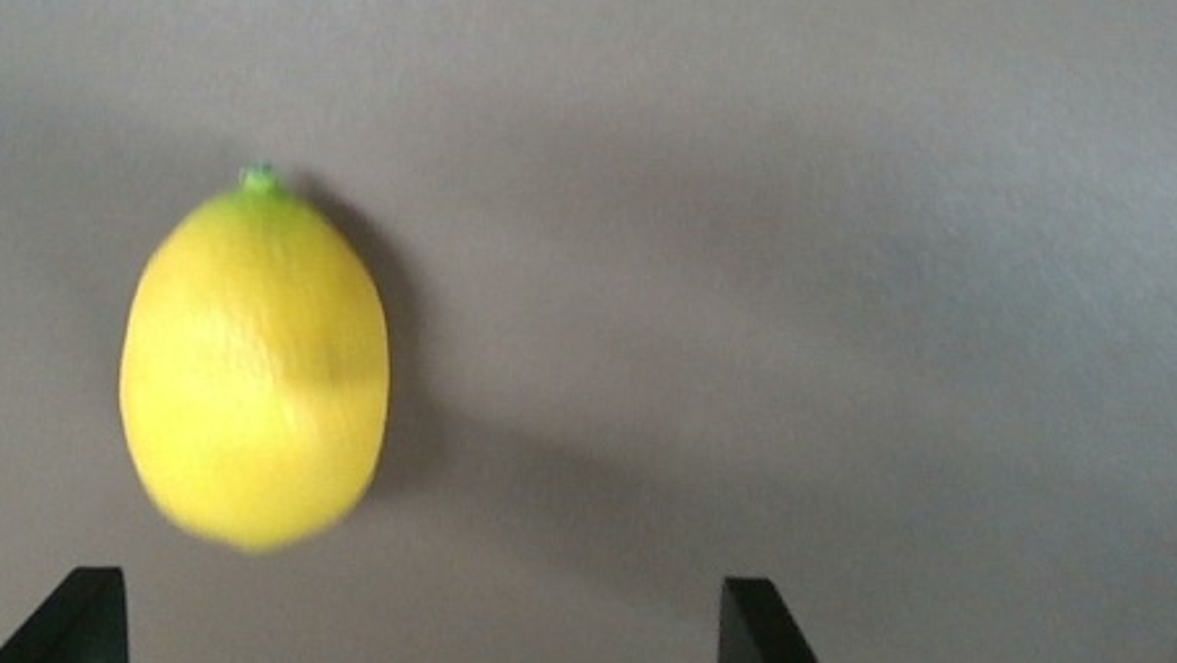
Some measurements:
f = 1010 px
<question>Next: overall length of the lemon. In mm, please. Reply in plain English.</question>
<answer>From one end to the other, the lemon is roughly 97 millimetres.</answer>
<question>Depth to the lemon, please. In mm, please. Reply in plain English.</question>
<answer>Seen from the camera, the lemon lies at a depth of 207 millimetres.</answer>
<question>The lemon: how wide in mm? Reply in plain English.</question>
<answer>To fit around the lemon, the fingers should spread 58 millimetres.</answer>
